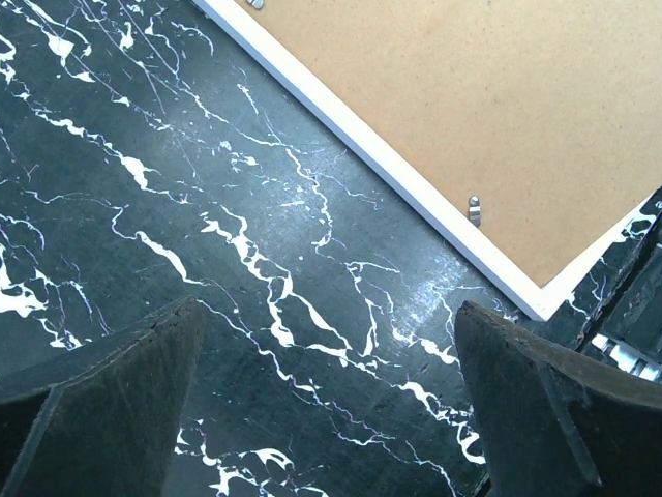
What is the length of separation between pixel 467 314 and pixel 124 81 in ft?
1.030

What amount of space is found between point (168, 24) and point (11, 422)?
0.349 meters

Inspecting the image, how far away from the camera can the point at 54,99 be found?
0.330 meters

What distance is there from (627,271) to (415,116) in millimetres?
210

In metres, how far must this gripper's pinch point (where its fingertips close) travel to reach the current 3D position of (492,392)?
0.058

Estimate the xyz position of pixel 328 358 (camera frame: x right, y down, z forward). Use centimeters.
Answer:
(-0.2, 8.1, 32.9)

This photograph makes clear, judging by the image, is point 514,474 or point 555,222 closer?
point 514,474

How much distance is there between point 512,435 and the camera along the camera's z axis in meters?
0.101

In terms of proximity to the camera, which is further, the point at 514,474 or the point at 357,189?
the point at 357,189

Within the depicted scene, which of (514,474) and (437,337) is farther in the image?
(437,337)

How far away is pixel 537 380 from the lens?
0.292 ft

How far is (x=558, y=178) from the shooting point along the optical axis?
0.338 meters

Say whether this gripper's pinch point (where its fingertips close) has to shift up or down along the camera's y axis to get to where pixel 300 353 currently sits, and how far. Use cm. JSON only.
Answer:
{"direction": "down", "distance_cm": 5.8}

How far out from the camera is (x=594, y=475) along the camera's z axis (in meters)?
0.070

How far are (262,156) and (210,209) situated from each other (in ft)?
0.181

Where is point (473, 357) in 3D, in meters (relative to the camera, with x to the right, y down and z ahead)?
(0.041, 0.032, 0.129)

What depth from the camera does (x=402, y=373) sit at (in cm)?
33.2

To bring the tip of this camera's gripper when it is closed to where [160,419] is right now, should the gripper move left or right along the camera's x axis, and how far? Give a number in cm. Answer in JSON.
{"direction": "left", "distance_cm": 4.3}

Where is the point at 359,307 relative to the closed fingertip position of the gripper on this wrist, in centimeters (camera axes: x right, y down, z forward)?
(2.3, 2.4, 18.5)

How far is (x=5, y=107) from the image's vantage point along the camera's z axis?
32.7 centimetres

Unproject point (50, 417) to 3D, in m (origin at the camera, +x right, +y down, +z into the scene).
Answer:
(-0.044, 0.027, 0.070)

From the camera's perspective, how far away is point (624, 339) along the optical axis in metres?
0.349

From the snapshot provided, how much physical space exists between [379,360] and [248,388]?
0.097m

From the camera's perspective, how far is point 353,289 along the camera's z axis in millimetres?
335
